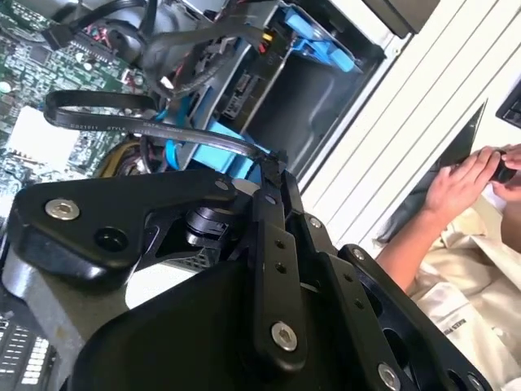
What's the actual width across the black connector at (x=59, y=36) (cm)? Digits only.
1.9
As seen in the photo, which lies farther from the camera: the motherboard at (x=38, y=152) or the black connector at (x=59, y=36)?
motherboard
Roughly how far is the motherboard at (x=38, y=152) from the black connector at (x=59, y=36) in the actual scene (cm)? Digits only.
10.3
